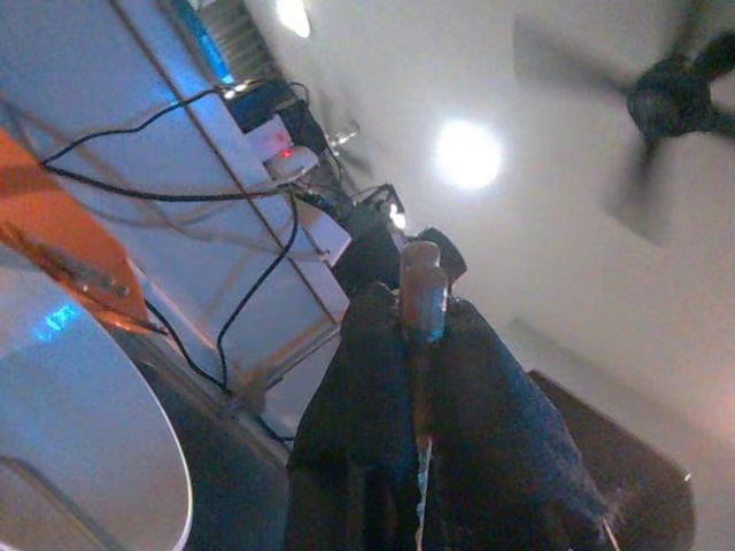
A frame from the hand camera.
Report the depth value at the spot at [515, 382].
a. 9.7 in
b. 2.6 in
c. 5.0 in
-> b
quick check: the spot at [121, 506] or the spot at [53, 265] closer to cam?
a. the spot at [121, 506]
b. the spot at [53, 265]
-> a
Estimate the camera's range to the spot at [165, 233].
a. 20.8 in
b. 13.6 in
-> a
